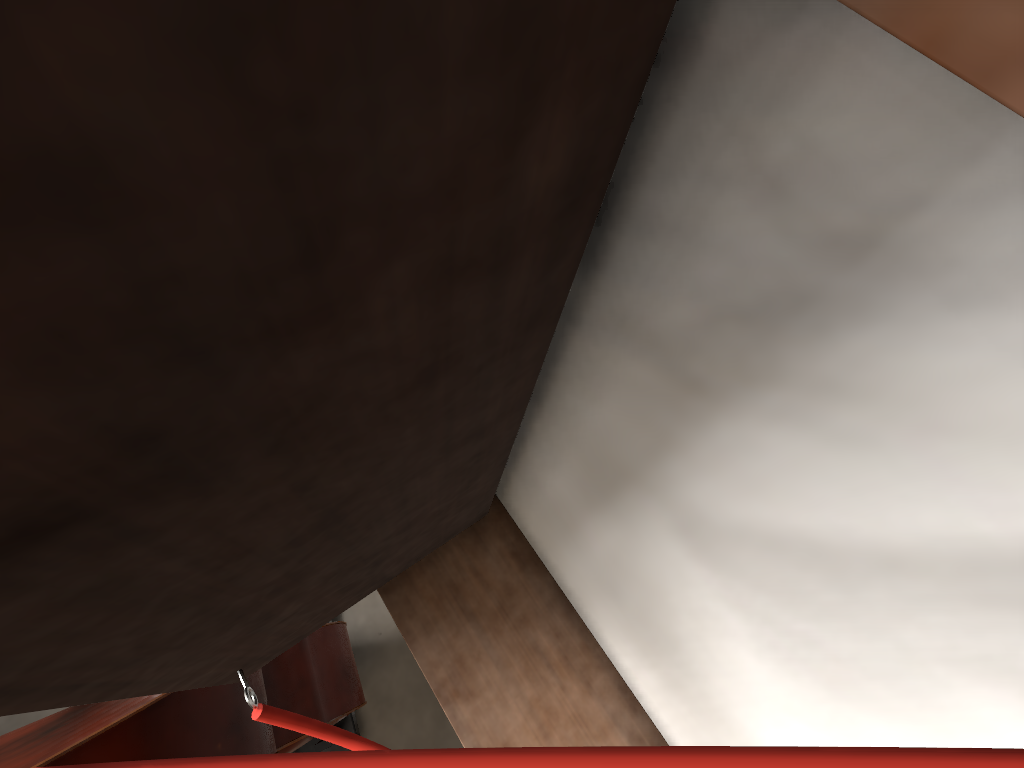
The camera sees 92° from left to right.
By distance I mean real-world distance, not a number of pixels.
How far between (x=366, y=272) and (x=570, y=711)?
0.502 m

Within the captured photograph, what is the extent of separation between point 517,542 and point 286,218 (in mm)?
497

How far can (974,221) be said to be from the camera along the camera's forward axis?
11.0cm

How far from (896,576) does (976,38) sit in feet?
0.535

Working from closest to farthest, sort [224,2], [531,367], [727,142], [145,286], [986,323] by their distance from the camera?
[224,2]
[145,286]
[986,323]
[727,142]
[531,367]

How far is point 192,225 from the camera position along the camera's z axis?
0.298 feet

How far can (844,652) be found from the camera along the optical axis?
0.211m

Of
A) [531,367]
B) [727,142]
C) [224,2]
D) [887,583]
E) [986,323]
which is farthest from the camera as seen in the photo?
[531,367]

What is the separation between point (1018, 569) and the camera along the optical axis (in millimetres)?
137

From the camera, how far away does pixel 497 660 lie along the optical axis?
491 millimetres

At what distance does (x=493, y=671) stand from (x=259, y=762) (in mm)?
457

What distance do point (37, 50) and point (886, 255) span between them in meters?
0.170

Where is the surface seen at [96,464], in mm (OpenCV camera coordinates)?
(-105, 20, 124)

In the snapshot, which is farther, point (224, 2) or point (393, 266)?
point (393, 266)

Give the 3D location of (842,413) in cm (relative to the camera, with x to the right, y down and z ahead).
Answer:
(10.7, 1.0, 15.9)

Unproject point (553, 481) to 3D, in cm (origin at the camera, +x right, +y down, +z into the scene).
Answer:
(3.4, 7.9, 40.0)

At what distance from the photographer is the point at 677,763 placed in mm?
63

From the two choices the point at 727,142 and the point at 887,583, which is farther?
the point at 887,583

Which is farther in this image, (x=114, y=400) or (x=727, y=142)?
(x=727, y=142)

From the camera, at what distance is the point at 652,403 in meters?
0.241

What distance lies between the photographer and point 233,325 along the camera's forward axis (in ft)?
0.379

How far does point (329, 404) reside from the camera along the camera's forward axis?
0.553 feet

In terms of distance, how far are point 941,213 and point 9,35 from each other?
0.556ft
